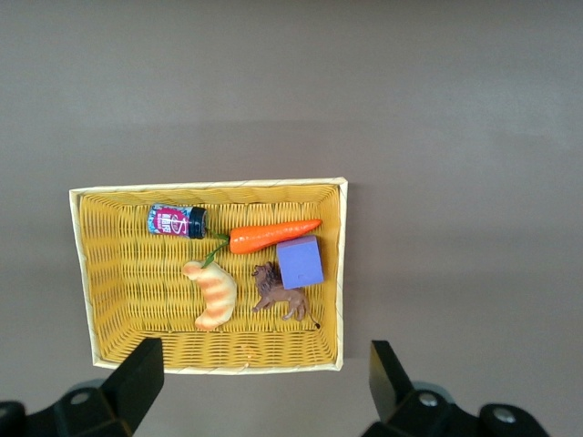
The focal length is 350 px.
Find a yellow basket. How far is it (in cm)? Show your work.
Location: (100, 273)
Endpoints: (84, 283), (343, 274)
Size in pixels = √((343 - 84)² + (283 - 274)²) = 259 px
Real size ≈ 38.3 cm
Depth = focal length × real size / size in pixels = 350 × 38.3 / 259 = 51.8 cm
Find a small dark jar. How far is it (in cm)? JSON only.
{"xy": [175, 221], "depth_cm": 51.1}
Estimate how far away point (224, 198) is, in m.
0.53
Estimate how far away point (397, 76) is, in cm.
52.0
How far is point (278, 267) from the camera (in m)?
0.56
